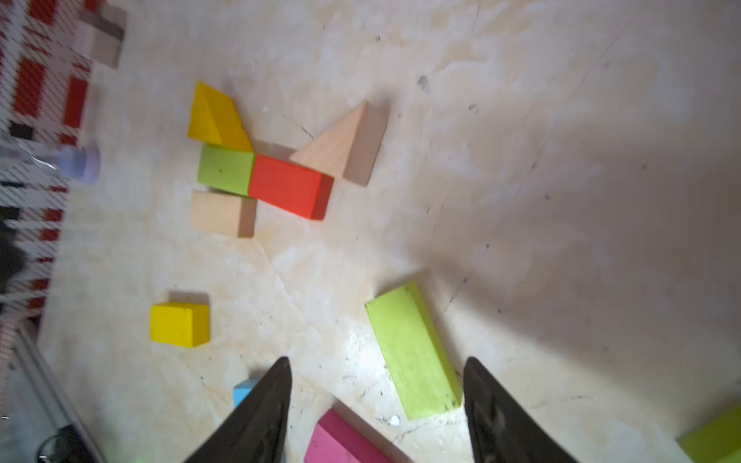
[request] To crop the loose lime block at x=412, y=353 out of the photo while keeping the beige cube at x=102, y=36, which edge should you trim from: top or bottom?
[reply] Bottom.
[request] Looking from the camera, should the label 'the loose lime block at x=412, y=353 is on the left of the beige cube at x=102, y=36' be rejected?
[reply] Yes.
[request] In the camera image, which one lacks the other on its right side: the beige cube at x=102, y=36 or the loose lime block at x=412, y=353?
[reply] The loose lime block.
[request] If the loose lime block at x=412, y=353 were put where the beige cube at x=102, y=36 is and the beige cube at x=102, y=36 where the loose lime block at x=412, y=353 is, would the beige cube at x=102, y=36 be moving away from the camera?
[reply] No.
